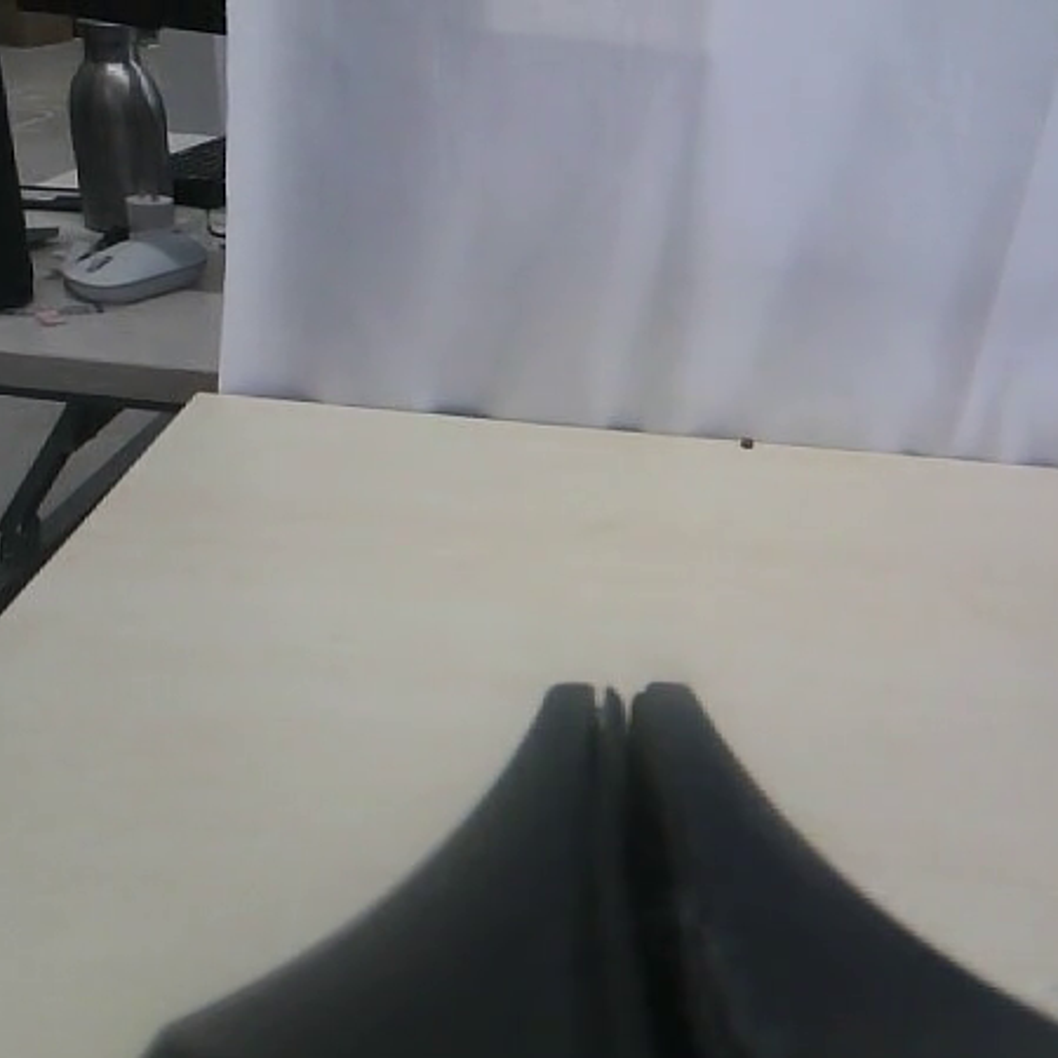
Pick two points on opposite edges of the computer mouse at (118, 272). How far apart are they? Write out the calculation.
True size ≈ 10.6 cm
Edge pixels: (67, 288), (202, 248)
Size in pixels = √((202 - 67)² + (288 - 248)²) = 141 px
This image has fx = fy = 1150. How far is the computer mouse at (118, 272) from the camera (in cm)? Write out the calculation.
Distance from the camera = focal length · true size / size in pixels = 1150 · 10.6 / 141 = 86.5 cm
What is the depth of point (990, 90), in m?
0.585
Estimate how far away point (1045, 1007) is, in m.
0.349
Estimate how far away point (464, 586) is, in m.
0.521
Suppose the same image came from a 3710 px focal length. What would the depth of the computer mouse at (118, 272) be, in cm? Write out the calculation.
Distance from the camera = focal length · true size / size in pixels = 3710 · 10.6 / 141 = 278.9 cm
